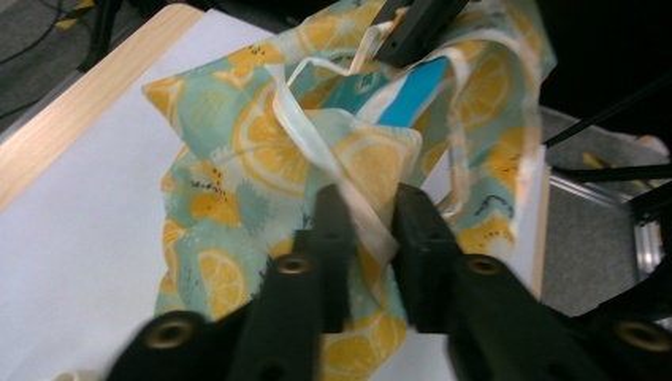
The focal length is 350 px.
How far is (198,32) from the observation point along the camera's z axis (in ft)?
1.512

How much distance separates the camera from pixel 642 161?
141.5cm

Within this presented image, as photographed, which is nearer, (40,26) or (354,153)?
(354,153)

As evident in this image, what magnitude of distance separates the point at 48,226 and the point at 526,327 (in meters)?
0.396

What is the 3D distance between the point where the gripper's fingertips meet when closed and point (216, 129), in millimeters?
61

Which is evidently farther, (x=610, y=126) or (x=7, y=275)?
(x=610, y=126)

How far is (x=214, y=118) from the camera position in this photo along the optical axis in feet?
0.411

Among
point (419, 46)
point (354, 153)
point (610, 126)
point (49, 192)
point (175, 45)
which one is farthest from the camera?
point (610, 126)

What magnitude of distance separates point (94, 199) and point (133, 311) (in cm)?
12.1

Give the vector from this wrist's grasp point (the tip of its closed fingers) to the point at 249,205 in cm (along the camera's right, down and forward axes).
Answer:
(-4.0, -0.2, 0.5)

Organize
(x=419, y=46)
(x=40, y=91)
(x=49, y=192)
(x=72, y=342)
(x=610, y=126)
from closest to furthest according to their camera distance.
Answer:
(x=419, y=46), (x=72, y=342), (x=49, y=192), (x=40, y=91), (x=610, y=126)

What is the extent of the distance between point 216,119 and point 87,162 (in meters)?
0.309

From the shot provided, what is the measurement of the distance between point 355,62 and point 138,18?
1.501m

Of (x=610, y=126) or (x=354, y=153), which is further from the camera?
(x=610, y=126)

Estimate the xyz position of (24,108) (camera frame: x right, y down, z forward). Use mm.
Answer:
(-994, -260, 1088)

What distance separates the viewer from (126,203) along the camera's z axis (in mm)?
336

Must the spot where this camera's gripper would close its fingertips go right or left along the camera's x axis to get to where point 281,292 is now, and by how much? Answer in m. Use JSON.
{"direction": "left", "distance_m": 0.019}

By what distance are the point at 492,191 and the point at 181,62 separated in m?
0.413

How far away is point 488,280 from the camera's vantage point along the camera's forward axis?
2.55 inches

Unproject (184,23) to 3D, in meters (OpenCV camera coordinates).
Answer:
(-0.211, -0.232, 0.474)

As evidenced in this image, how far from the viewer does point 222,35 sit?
46.5 cm

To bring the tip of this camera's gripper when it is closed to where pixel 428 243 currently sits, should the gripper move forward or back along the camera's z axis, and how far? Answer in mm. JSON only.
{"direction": "back", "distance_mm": 40}

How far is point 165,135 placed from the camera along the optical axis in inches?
14.93

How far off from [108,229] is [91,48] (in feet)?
3.869

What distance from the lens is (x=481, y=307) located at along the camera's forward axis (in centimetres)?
5.8

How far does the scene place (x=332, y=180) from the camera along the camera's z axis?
100 millimetres

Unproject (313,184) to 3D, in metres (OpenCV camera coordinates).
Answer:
(-0.007, -0.002, 0.106)
